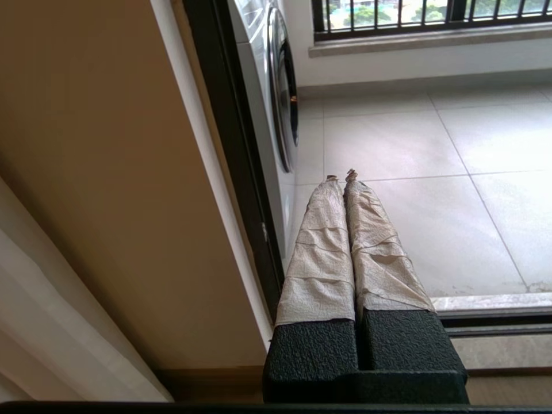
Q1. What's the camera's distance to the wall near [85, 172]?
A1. Around 52.3 cm

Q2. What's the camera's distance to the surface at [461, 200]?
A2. Around 131.2 cm

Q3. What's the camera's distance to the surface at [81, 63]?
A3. Around 42.8 cm

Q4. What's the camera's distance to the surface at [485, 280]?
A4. Around 106.8 cm

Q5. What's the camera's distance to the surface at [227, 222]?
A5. Around 63.1 cm

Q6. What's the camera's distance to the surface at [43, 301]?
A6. Around 53.5 cm

